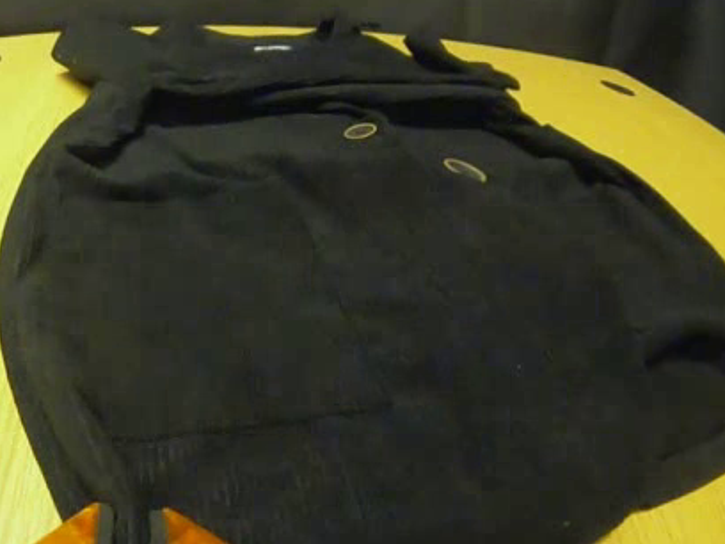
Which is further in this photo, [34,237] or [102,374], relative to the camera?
[34,237]

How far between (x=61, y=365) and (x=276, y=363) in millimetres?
63

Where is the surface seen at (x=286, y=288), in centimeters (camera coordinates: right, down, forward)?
(-2.6, 0.7, 19.1)

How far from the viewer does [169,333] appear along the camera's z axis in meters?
0.161

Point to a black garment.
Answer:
(352, 331)

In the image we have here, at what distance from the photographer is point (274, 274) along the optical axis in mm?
196

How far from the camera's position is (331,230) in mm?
225

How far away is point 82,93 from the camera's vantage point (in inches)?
13.98

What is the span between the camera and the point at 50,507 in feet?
0.359

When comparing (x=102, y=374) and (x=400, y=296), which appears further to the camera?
(x=400, y=296)

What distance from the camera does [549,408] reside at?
0.170 meters

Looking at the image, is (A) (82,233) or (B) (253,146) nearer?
(A) (82,233)

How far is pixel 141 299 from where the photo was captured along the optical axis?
0.562 ft

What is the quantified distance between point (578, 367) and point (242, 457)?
0.123 metres

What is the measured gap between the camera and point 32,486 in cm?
11.3

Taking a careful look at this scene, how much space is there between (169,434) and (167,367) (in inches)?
1.02

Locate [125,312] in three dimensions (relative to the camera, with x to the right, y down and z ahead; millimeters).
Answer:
(-74, 15, 165)
